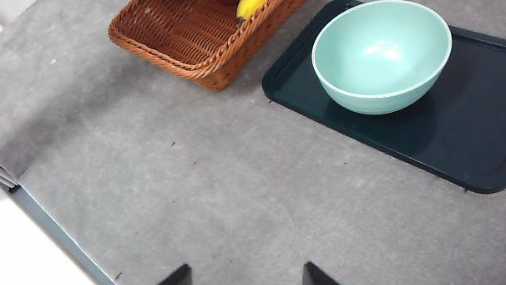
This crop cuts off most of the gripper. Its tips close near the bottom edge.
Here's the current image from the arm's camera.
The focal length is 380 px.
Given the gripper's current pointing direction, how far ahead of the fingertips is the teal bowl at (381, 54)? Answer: That'd be 31.4 cm.
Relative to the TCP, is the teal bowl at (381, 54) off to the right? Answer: Yes.
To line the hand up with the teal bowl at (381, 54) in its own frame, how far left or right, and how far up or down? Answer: Move 14.1 cm right and 5.6 cm up.
